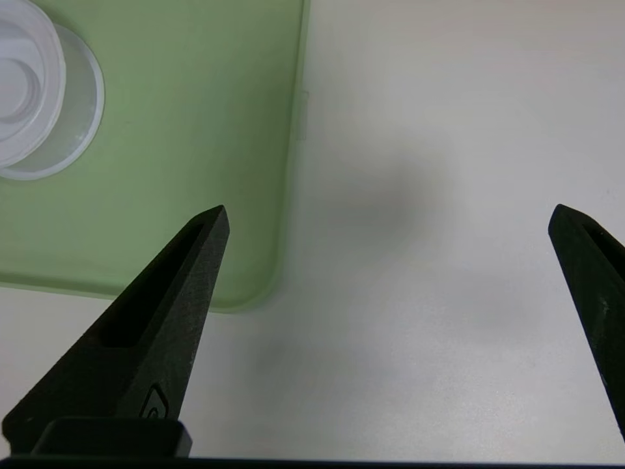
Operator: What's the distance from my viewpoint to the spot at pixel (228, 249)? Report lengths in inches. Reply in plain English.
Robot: Roughly 10.6 inches.
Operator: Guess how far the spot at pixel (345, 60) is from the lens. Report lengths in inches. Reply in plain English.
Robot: Roughly 10.4 inches.
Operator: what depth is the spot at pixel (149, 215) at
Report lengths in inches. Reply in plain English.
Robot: Somewhere near 10.9 inches.
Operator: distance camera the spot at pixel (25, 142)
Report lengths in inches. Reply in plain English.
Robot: Looks like 10.2 inches.
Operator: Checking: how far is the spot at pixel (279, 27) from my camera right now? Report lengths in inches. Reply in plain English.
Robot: Looks like 10.7 inches.
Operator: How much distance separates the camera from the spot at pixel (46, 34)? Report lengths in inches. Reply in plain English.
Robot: Roughly 10.2 inches from the viewpoint.
